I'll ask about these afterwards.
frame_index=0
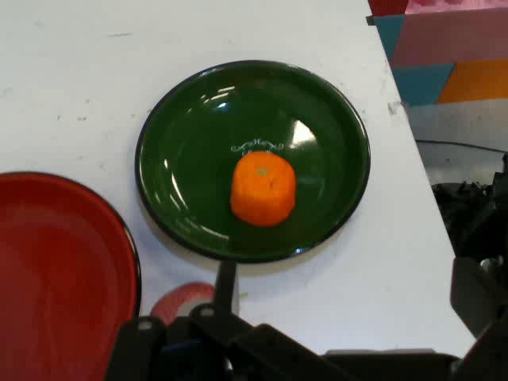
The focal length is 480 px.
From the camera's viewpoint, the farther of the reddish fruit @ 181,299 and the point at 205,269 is the point at 205,269.
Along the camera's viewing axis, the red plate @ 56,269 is 435 millimetres out.
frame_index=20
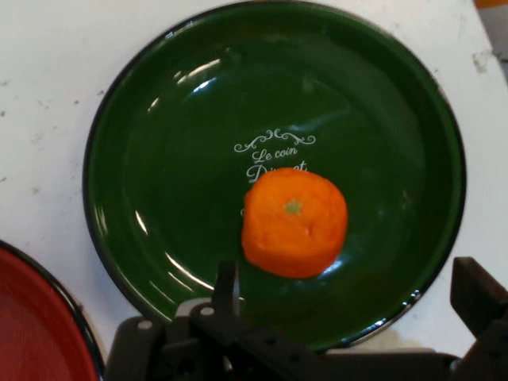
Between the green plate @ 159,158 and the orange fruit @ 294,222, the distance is 111 millimetres.
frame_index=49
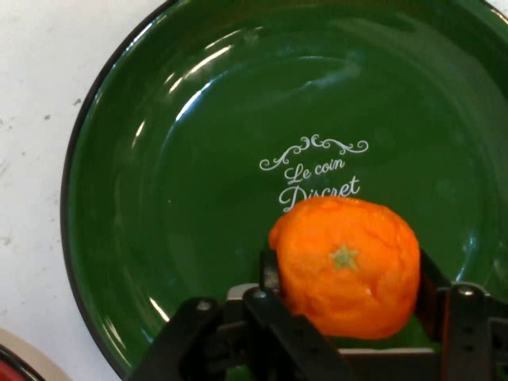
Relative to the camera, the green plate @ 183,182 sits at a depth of 238 millimetres.
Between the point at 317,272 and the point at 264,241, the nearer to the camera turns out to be the point at 317,272.
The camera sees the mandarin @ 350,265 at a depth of 157 millimetres.
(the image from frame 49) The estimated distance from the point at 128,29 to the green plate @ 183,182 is 93 millimetres.
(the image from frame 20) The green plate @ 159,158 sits 315 millimetres from the camera.
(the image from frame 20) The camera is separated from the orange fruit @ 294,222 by 253 millimetres.
